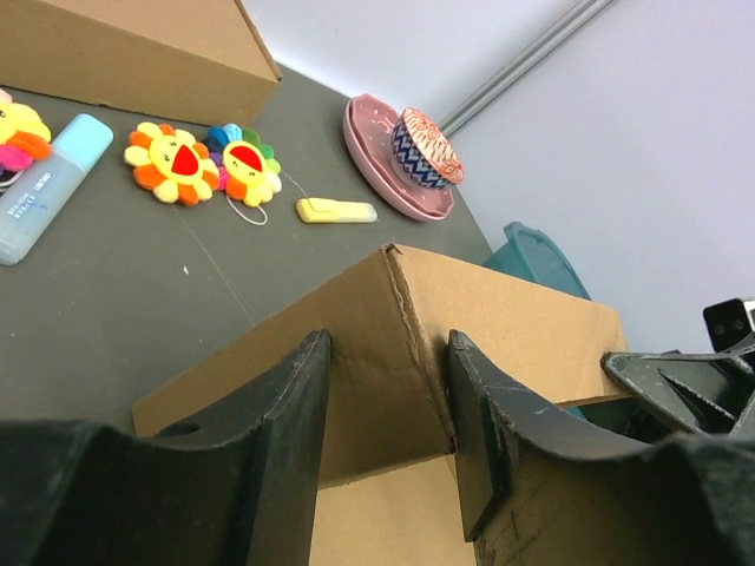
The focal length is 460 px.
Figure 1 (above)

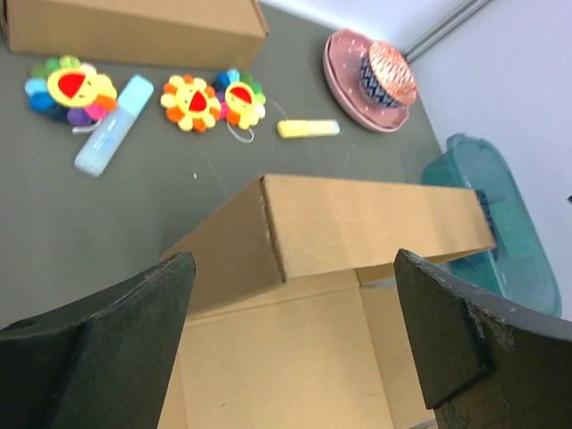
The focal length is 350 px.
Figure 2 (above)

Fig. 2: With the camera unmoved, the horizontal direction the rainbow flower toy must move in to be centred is right.
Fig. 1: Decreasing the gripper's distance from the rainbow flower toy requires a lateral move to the left.
